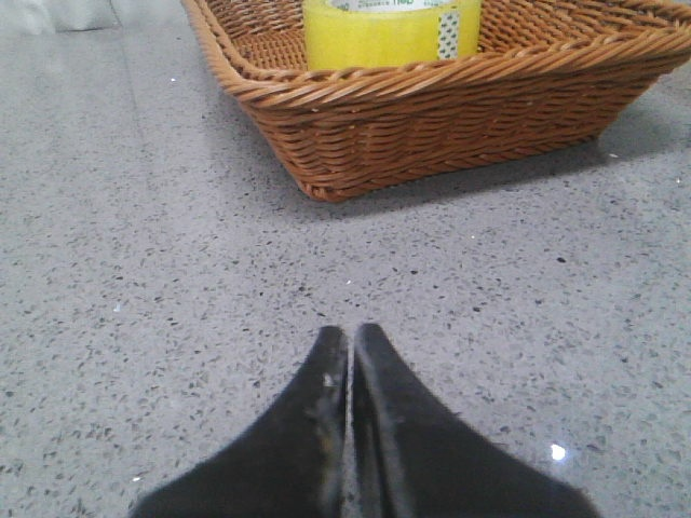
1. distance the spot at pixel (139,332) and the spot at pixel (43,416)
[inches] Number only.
1.5
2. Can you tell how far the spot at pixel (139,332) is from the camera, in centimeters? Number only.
19.2
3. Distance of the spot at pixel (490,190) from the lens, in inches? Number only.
10.3
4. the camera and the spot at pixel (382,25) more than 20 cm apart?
Yep.
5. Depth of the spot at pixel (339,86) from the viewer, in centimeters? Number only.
20.2
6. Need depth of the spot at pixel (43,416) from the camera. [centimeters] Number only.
16.4
